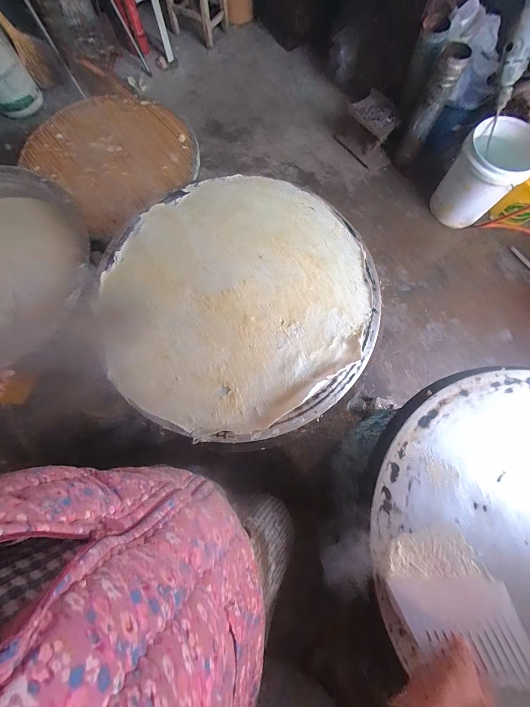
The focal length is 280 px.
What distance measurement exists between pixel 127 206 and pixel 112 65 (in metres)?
1.501

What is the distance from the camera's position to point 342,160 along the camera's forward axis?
1.585 m

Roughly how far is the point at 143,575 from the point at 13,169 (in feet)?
3.438

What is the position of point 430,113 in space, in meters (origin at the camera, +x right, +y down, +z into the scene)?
(0.793, -1.150, 1.308)

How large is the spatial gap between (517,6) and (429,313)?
1.450 meters

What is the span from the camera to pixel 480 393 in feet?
1.809

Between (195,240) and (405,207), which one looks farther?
(405,207)

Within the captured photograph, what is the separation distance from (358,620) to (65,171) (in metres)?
1.901

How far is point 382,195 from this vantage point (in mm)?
1605

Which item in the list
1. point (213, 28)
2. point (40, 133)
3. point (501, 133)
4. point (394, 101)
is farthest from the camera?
point (213, 28)

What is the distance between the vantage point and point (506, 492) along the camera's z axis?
19.63 inches

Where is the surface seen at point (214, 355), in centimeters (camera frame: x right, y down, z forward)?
(-10.3, 0.2, 58.1)

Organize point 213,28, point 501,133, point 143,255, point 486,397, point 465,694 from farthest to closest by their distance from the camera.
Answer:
1. point 213,28
2. point 501,133
3. point 143,255
4. point 486,397
5. point 465,694

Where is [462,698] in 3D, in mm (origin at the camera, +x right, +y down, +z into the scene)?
(223, 388, 323)

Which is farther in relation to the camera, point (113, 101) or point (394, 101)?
point (394, 101)

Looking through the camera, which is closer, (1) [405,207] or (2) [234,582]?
(2) [234,582]

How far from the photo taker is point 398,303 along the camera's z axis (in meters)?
1.419

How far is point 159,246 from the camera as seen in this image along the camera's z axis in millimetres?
644

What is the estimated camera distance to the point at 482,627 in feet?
1.417

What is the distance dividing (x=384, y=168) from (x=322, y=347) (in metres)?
1.651

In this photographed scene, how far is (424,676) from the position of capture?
0.342 m

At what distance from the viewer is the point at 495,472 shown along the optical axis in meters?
0.509

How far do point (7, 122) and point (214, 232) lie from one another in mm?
2104
